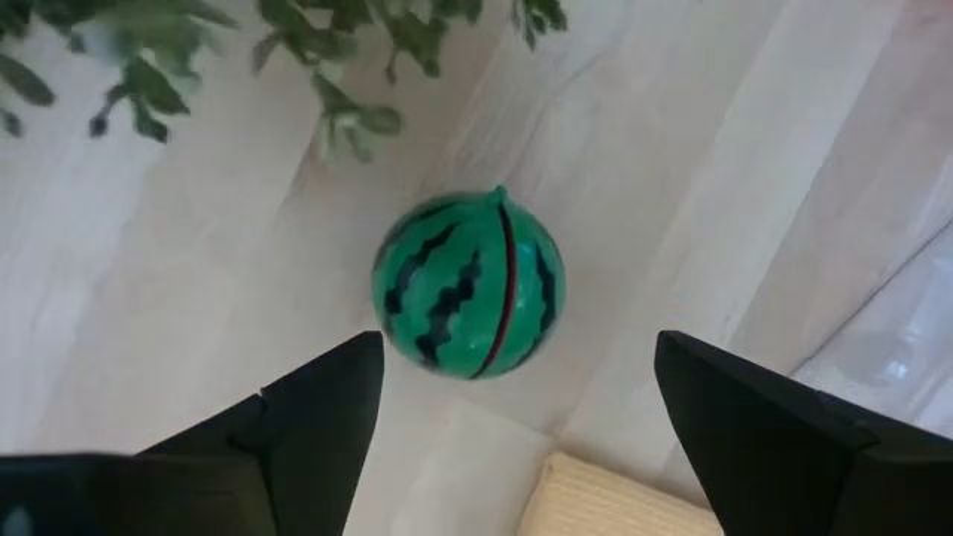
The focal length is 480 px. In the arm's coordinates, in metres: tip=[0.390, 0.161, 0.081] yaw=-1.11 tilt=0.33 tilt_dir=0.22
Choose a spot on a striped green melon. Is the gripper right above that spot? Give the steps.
Striped green melon: pixel (469, 283)
Going straight down, the gripper lands at: (507, 335)
Gap right in the picture ≈ -0.010 m
Gap up in the picture ≈ 0.015 m
Picture right, in the arm's axes = (cos(yaw), sin(yaw)) = (cos(-1.11), sin(-1.11)) = (0.445, -0.896)
Picture up, in the arm's axes = (-sin(yaw), cos(yaw)) = (0.896, 0.445)
Move = gap right * picture right + gap up * picture up = -0.010 * (0.445, -0.896) + 0.015 * (0.896, 0.445) = (0.009, 0.016) m
New position = tip + move = (0.390, 0.161) + (0.009, 0.016) = (0.399, 0.177) m
Distance to move = sqrt(0.009^2 + 0.016^2) = 0.018 m
Lined up (within 0.02 m)? 0.018 < 0.02, so yes
